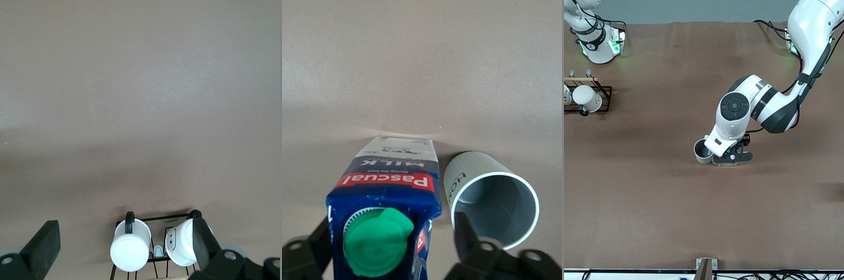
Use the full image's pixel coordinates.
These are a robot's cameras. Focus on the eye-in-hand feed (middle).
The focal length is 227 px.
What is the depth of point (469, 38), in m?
0.270
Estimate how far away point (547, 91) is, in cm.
28.0
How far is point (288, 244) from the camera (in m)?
0.109
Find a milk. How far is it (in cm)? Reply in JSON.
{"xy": [387, 198], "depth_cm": 11.4}
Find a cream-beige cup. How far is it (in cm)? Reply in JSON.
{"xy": [494, 201], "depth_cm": 28.4}
